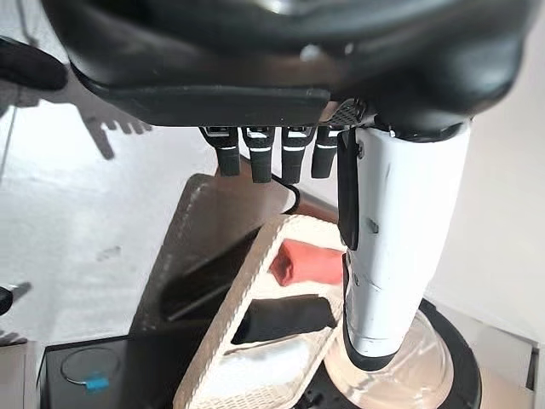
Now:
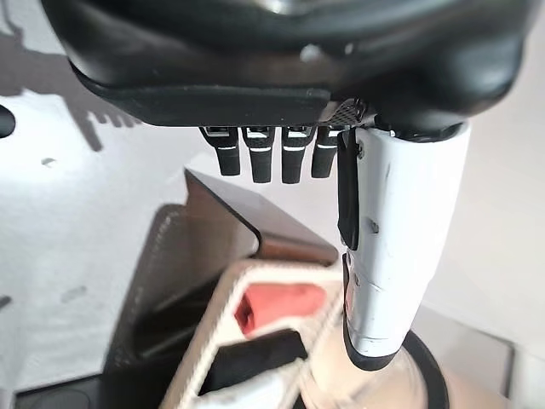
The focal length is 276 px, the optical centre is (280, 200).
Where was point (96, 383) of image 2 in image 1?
[125, 343]
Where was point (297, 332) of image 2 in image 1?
[325, 299]
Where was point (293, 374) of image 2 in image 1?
[319, 342]
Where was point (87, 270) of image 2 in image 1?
[121, 231]
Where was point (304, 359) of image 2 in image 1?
[331, 328]
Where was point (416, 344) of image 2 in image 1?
[443, 323]
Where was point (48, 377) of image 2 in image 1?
[79, 334]
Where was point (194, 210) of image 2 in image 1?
[222, 182]
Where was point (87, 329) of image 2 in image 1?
[118, 290]
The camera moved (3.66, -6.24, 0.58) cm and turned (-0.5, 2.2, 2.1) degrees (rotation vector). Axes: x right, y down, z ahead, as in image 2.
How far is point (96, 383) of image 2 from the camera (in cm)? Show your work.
In image 1: (125, 343)
Lens distortion: small
With the camera's turn undone = (125, 343) rotated by (0.5, -2.2, -2.1) degrees = (117, 349)
Parallax in y = 349 - 383 = -34 px
Pixels from centre = 349 - 200 = 149 px
Depth = (focal length * move down - pixels from centre * move ahead) / parallax = (276 * (-6.24) - 149 * 0.58) / (-34) = (-1722.24 - 86.42) / (-34) = -1808.66 / (-34) = 53.2 cm
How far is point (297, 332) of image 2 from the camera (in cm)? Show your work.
In image 1: (325, 299)
Lens distortion: small
With the camera's turn undone = (325, 299) rotated by (0.5, -2.2, -2.1) degrees = (318, 294)
Parallax in y = 294 - 332 = -38 px
Pixels from centre = 294 - 200 = 94 px
Depth = (focal length * move down - pixels from centre * move ahead) / parallax = (276 * (-6.24) - 94 * 0.58) / (-38) = (-1722.24 - 54.52) / (-38) = -1776.76 / (-38) = 46.8 cm
